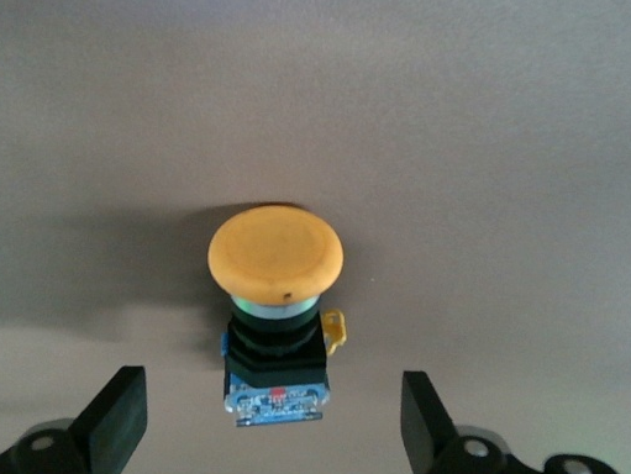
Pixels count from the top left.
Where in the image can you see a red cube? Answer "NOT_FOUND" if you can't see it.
NOT_FOUND
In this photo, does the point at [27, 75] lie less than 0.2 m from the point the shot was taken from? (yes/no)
Yes
